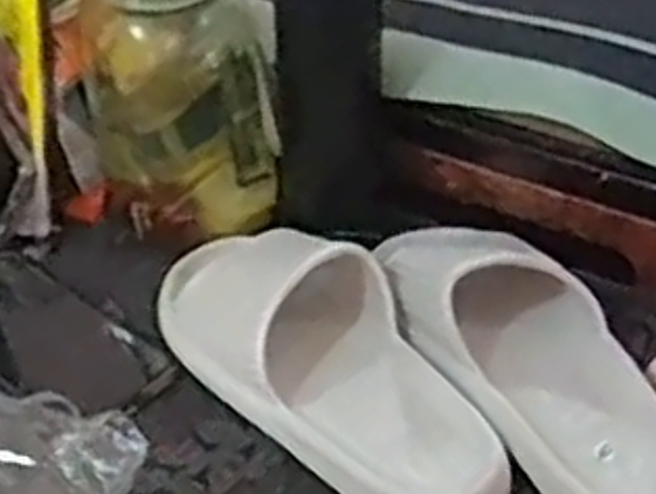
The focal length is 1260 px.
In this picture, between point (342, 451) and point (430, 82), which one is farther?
point (430, 82)

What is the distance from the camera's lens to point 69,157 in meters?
0.851

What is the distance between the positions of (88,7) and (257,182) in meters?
0.151

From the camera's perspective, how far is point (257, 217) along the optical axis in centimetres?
84.6

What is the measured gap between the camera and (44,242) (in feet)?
2.838

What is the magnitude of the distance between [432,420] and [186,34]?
0.898ft

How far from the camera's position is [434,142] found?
0.804 meters

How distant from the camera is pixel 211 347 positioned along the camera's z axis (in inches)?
28.56

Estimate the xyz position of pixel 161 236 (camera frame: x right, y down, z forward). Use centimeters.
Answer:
(-10.9, -0.6, 85.7)

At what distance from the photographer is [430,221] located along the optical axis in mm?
838

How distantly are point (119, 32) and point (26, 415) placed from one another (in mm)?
229

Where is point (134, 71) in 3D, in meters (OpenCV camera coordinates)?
(-0.113, -0.103, 0.776)

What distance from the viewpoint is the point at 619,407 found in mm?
681

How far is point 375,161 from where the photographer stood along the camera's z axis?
2.715ft

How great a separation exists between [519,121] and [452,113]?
46mm

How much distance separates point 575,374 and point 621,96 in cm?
17.1

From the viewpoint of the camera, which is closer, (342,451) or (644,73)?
(342,451)

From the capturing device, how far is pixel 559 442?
0.662 m

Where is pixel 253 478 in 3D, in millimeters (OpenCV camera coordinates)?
(-40, 125, 685)

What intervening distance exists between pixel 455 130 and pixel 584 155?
3.39 inches
